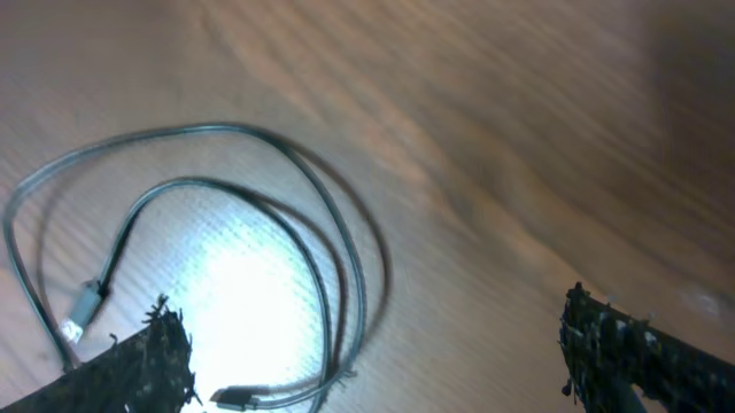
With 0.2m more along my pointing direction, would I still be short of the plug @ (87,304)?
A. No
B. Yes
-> A
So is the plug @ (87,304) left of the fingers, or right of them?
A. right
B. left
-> B
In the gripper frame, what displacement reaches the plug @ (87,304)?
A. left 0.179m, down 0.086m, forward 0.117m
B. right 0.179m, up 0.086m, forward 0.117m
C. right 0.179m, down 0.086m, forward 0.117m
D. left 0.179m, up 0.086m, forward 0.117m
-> A
